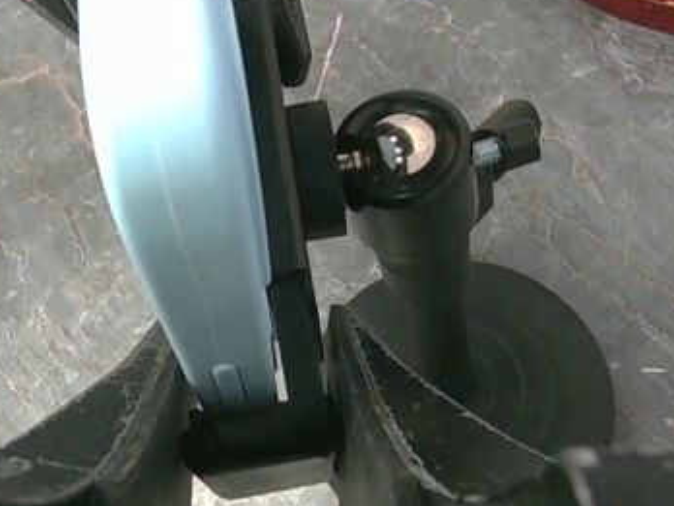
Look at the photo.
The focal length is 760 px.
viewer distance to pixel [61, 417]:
9.2cm
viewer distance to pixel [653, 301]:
30.1cm
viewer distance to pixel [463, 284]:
18.6cm
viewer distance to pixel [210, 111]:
7.0cm
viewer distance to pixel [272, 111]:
12.4cm
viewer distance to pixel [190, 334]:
9.3cm
